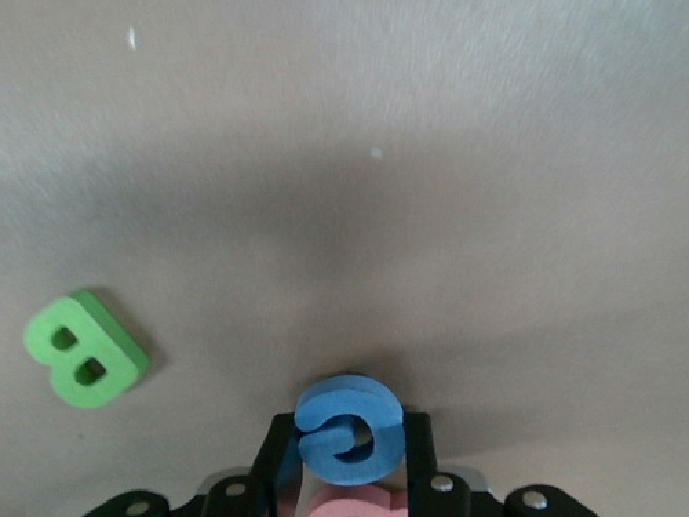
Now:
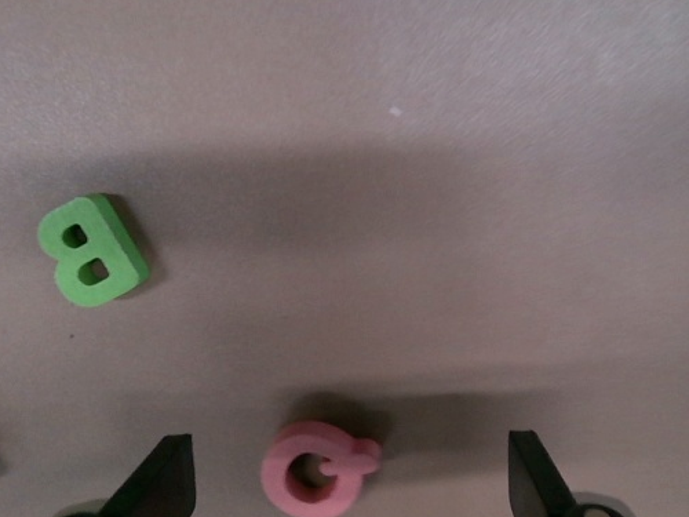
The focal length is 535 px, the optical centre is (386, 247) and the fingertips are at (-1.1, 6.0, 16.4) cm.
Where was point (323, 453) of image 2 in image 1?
[361, 516]
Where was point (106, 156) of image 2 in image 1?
[82, 248]
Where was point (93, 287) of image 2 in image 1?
[92, 387]
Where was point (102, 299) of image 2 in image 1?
[105, 398]
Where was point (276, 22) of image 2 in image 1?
[233, 82]
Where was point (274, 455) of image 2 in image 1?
out of view
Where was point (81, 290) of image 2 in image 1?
[81, 391]
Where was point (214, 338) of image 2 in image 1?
[229, 414]
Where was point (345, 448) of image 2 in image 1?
[382, 506]
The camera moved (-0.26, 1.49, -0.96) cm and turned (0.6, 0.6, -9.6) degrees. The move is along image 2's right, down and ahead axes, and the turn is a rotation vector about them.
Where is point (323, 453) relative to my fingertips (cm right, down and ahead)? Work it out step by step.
Match in image 1: (361, 516)
Lens distortion: small
Without the rotation = (361, 516) rotated by (-0.6, -0.6, 9.6) degrees = (310, 515)
Disparity in y = 515 - 453 = 62 px
Pixels from centre = 515 - 247 = 268 px
Depth = (focal length * move down - pixels from centre * move ahead) / disparity = (535 * 1.49 - 268 * (-0.96)) / 62 = (797.15 - (-257.28)) / 62 = 1054.43 / 62 = 17.0 cm
Right of the camera = (x - centre x) * depth / focal length = (323 - 386) * 17.0 / 535 = -2.0 cm
Down from the camera = (y - centre y) * depth / focal length = (453 - 247) * 17.0 / 535 = 6.5 cm
Offset = (right, down, depth) - fingertips = (-2.0, 6.5, 17.0) - (-1.1, 6.0, 16.4) = (-0.9, 0.5, 0.6) cm
Between the fingers? yes
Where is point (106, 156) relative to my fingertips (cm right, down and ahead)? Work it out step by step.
Match in image 1: (82, 248)
Lens distortion: small
Without the rotation = (82, 248) rotated by (-0.6, -0.6, 9.6) degrees = (78, 202)
Disparity in y = 202 - 156 = 46 px
Pixels from centre = 202 - 247 = -45 px
Depth = (focal length * move down - pixels from centre * move ahead) / disparity = (535 * 1.49 - (-45) * (-0.96)) / 46 = (797.15 - 43.2) / 46 = 753.95 / 46 = 16.4 cm
Right of the camera = (x - centre x) * depth / focal length = (106 - 386) * 16.4 / 535 = -8.6 cm
Down from the camera = (y - centre y) * depth / focal length = (156 - 247) * 16.4 / 535 = -2.8 cm
Offset = (right, down, depth) - fingertips = (-8.6, -2.8, 16.4) - (-1.1, 6.0, 16.4) = (-7.5, -8.8, 0.0) cm
Between the fingers? no
